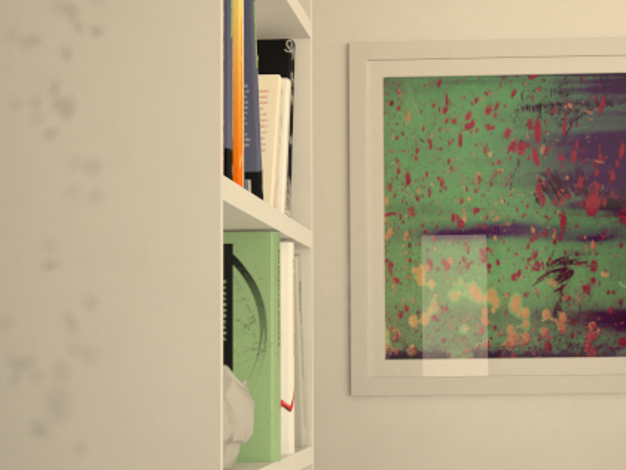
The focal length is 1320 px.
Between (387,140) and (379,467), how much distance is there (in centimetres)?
80

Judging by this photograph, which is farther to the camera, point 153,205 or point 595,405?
point 595,405

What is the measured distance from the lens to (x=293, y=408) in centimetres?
202

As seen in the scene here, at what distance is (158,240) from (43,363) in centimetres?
19

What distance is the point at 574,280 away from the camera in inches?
125

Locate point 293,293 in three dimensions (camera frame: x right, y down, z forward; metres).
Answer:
(-0.03, 0.09, 2.04)

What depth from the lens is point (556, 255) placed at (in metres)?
3.18

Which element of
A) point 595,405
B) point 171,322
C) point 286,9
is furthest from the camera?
point 595,405

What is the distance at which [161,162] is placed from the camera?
1.55 meters

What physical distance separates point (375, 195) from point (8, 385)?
5.92ft

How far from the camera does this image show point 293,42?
223cm

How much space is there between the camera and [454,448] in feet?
10.5

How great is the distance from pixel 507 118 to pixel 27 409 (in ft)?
6.33

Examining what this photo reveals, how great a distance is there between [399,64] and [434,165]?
269mm

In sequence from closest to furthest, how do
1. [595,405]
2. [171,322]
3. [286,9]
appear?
[171,322], [286,9], [595,405]

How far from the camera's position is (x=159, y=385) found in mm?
1525

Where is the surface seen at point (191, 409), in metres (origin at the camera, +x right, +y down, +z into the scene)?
(-0.14, 0.20, 1.52)

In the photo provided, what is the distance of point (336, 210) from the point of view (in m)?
3.29

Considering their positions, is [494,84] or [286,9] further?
[494,84]

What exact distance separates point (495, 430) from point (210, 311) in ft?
5.87

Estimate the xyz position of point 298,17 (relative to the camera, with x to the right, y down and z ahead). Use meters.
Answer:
(-0.02, -0.35, 2.12)

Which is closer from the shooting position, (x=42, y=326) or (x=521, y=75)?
(x=42, y=326)

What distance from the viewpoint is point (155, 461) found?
4.98 feet
